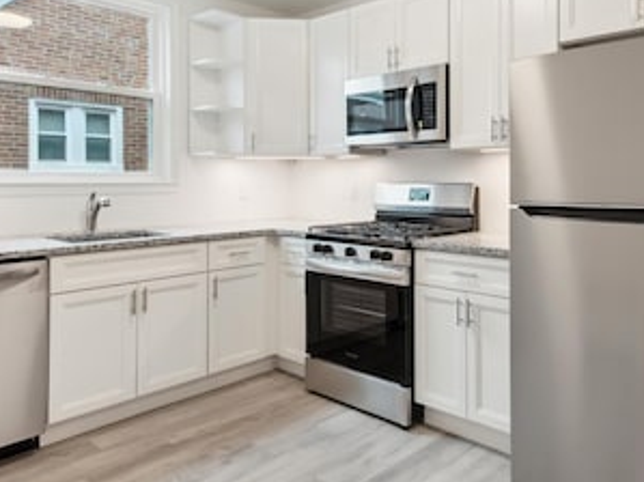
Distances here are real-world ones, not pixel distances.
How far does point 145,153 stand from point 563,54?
9.02ft

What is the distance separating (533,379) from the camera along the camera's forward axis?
218cm

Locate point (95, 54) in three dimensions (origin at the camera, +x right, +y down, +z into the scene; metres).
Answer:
(-1.32, -1.13, 3.59)

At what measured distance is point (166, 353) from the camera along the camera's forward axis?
332 cm

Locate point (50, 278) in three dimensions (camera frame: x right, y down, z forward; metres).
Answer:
(-1.22, 0.16, 2.89)

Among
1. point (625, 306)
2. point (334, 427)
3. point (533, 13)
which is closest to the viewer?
point (625, 306)

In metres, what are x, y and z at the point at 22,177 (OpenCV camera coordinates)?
(-1.58, -0.36, 3.36)

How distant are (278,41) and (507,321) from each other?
238cm

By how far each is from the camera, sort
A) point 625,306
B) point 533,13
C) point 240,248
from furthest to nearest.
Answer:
point 240,248, point 533,13, point 625,306

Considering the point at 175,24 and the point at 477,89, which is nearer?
the point at 477,89

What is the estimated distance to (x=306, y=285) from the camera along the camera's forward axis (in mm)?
3451

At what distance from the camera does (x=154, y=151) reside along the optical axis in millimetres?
3871

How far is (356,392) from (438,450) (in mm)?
594

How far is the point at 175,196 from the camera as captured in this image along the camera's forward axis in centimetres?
396

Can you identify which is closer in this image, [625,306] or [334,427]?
[625,306]

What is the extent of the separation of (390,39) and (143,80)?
1630 mm

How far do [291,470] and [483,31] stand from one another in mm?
2246

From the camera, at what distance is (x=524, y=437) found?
224cm

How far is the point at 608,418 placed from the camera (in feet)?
6.42

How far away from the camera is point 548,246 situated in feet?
6.76

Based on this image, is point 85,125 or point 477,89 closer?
point 477,89

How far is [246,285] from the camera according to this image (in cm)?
367

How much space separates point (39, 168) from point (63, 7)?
0.94m
